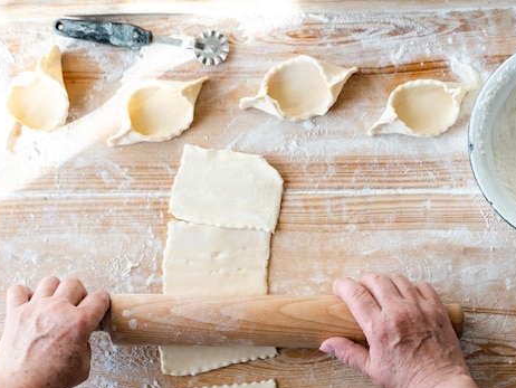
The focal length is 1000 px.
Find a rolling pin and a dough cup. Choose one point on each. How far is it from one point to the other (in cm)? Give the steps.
Rolling pin: pixel (233, 321), depth ≈ 100.3 cm
Dough cup: pixel (299, 88), depth ≈ 108.2 cm
Difference in the image plane ≈ 25.4 cm
Depth difference = 108.2 - 100.3 = 7.9 cm
Distance = sqrt(difference in the image plane^2 + depth difference^2) = sqrt(25.4^2 + 7.9^2) = 26.6 cm
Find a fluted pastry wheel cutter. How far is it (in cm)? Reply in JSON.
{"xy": [140, 38], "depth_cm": 107.7}
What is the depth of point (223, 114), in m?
1.086
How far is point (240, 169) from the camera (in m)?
1.070
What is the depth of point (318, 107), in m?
1.076
